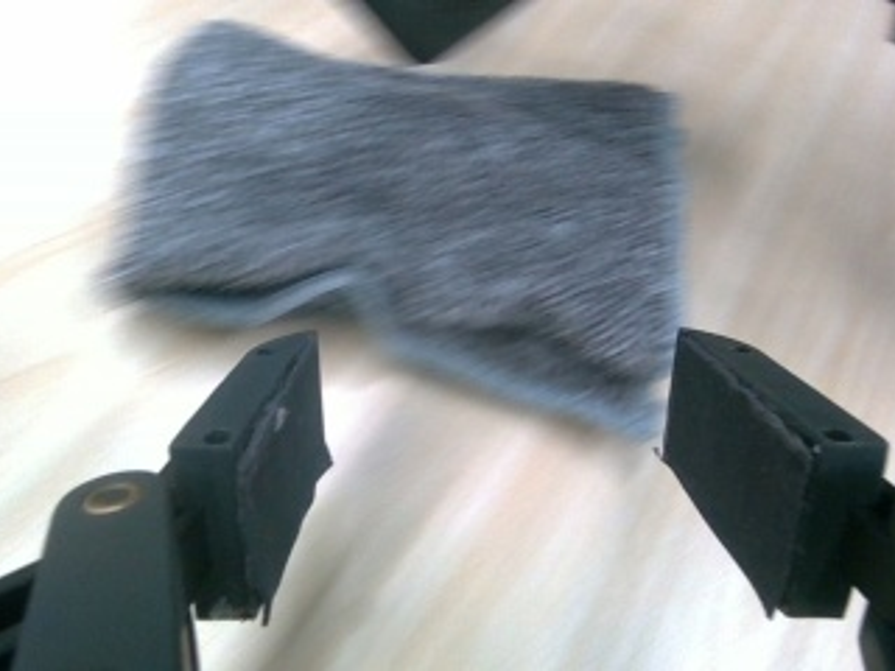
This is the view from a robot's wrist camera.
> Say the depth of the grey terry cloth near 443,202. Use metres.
Roughly 0.16 m.
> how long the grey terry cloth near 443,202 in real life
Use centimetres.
It's 14 cm long.
